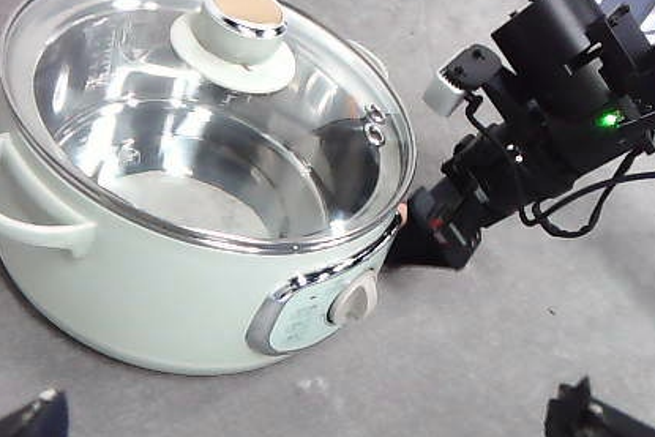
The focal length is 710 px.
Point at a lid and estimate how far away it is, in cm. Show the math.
Pixel: (229, 76)
Endpoints: (9, 24), (403, 193)
Size in the image = √((403 − 9)² + (193 − 24)²) = 429 px
Real size ≈ 23.7 cm
Depth = focal length × real size / size in the image = 710 × 23.7 / 429 = 39.2 cm
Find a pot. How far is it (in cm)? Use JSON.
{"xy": [190, 283], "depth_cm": 35.8}
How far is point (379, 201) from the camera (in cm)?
41.6
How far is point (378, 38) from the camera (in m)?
0.804
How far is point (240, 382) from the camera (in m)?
0.460
